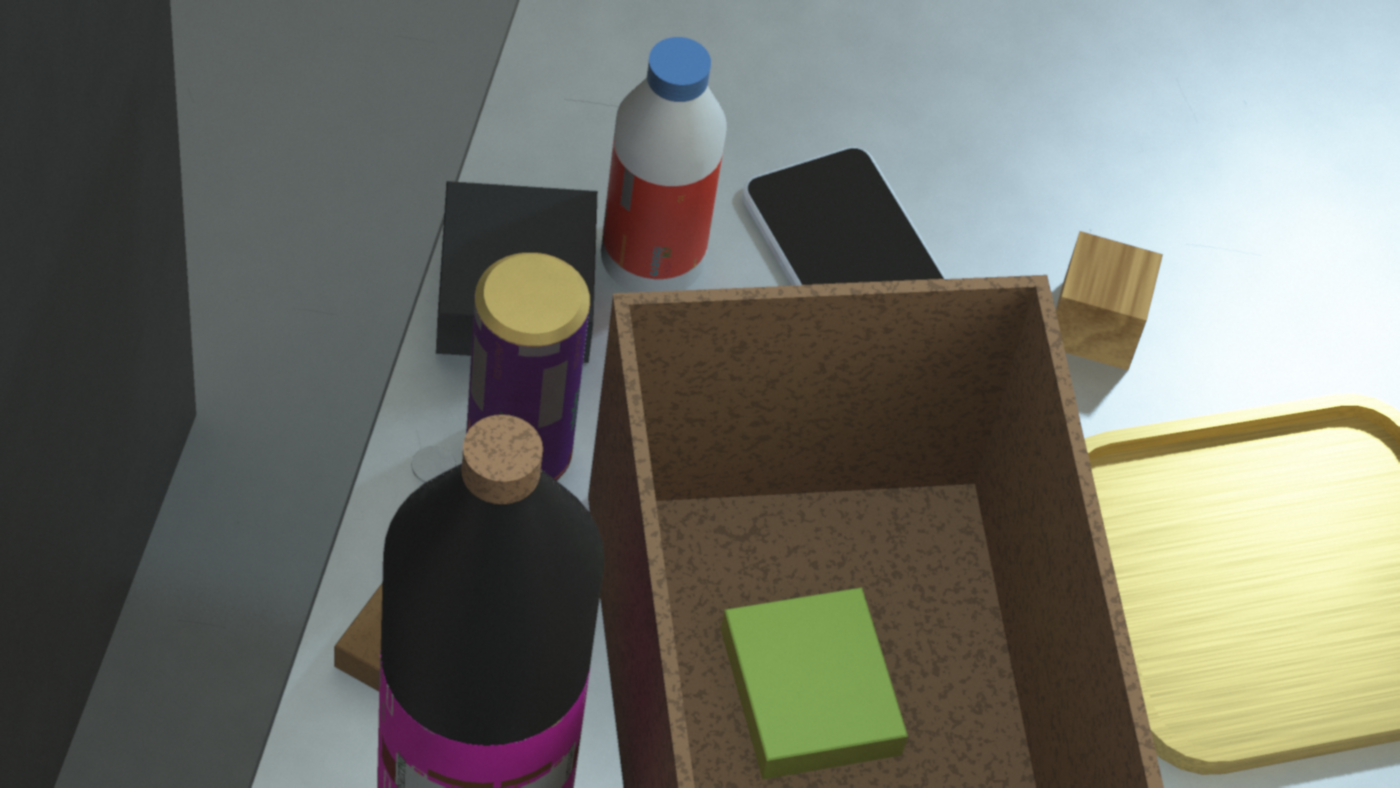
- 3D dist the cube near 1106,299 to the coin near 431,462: 35 cm
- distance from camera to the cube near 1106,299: 160 cm
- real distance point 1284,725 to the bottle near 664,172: 40 cm
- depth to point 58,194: 193 cm
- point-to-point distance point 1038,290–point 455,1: 142 cm
